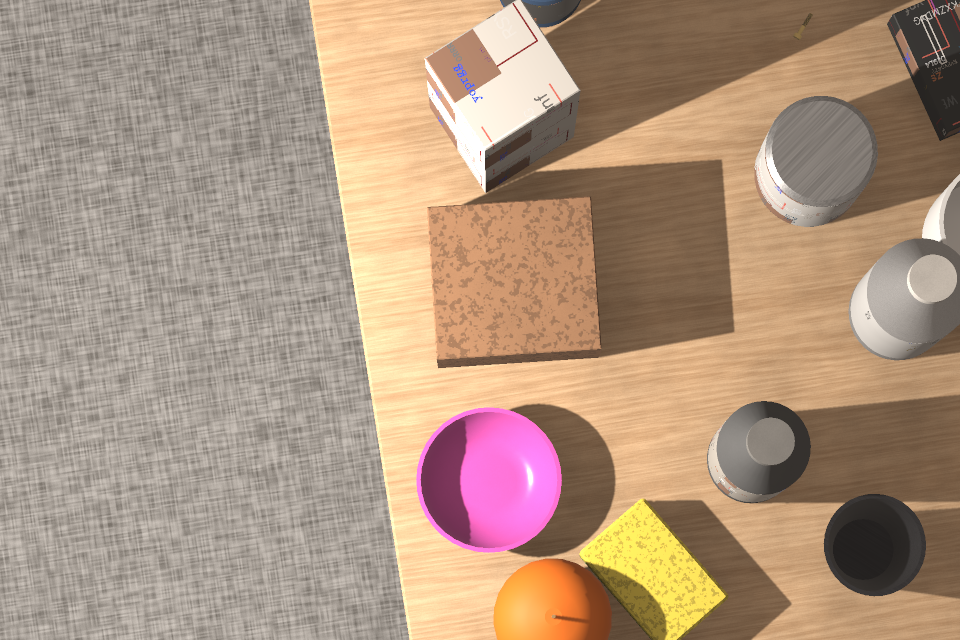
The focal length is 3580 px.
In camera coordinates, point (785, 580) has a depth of 243cm.
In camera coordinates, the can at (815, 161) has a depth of 235cm.
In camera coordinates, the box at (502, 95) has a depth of 227cm.
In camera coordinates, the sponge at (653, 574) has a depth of 240cm.
